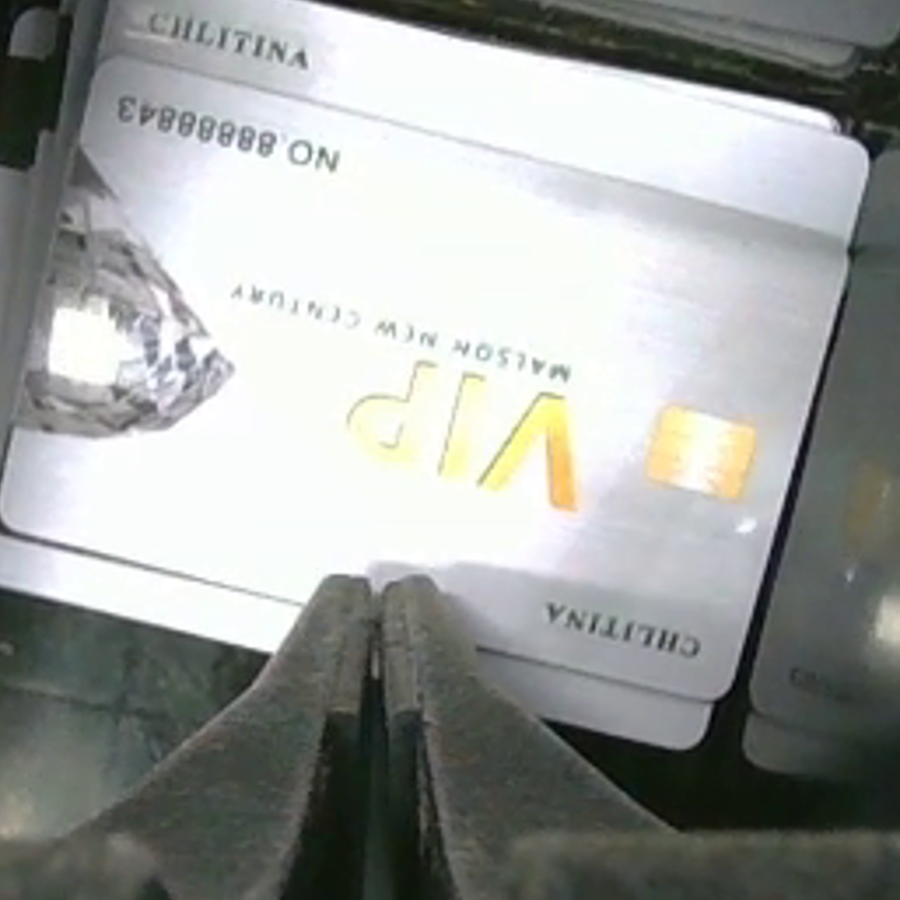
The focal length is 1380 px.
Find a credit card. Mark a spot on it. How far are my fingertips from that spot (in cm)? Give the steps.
Where the fingertips would meet: pixel (376, 606), depth ≈ 15.0 cm
Credit card: pixel (337, 337), depth ≈ 14.8 cm
Ahead = object depth - fingertip depth = 14.8 - 15.0 = -0.2 cm
Right of the fingertips ≈ -0.4 cm
Down from the fingertips ≈ -2.9 cm
Distance = √(ahead² + right² + down²) = √((-0.2)² + (-0.4)² + (-2.9)²) = 2.9 cm
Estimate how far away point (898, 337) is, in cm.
13.3
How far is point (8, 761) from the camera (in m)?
0.158
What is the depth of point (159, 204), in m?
0.147
